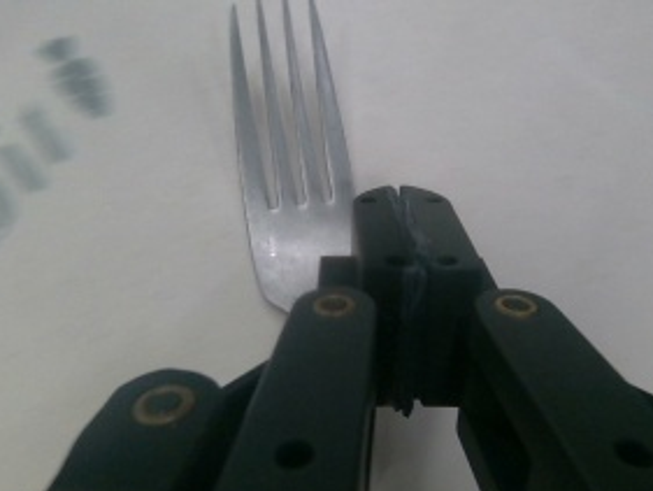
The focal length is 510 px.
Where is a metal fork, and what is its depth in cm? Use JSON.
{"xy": [298, 203], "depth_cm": 10.9}
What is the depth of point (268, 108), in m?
0.110
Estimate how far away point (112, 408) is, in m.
0.062
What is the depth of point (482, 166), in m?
0.115
